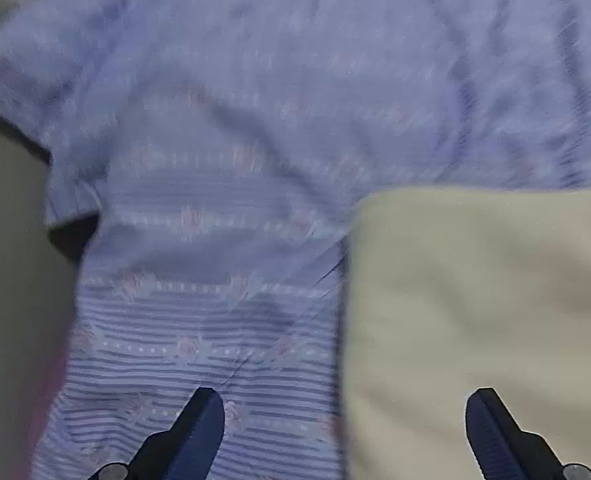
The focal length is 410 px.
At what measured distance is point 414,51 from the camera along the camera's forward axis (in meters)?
0.350

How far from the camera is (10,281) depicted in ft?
1.227

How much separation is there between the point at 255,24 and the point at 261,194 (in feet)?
0.582

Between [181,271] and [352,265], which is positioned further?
[181,271]

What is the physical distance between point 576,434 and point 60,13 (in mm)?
705

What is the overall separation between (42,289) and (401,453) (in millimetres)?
410

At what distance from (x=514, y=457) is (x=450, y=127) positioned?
0.300 meters

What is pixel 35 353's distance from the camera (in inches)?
14.41

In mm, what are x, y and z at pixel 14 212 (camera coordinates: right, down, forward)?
(-335, -43, 400)

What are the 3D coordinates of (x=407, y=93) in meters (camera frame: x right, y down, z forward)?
(0.093, -0.131, 0.330)

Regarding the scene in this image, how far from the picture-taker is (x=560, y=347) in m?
0.184

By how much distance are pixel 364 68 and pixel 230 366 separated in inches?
10.70

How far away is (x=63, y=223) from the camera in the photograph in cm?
42.6

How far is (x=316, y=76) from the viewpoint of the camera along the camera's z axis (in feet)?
1.090

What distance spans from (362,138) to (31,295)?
0.383m

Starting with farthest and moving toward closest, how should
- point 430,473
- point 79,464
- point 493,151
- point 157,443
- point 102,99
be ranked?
point 102,99 > point 493,151 > point 79,464 > point 430,473 > point 157,443

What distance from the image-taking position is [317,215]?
1.031 feet

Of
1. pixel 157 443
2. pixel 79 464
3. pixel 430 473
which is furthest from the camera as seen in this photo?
pixel 79 464

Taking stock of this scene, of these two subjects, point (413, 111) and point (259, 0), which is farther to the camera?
point (259, 0)

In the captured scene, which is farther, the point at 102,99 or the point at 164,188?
the point at 102,99

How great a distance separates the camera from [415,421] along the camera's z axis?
0.625 ft

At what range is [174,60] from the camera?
332 millimetres

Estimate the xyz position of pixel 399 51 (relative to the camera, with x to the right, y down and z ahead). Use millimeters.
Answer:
(93, -182, 349)
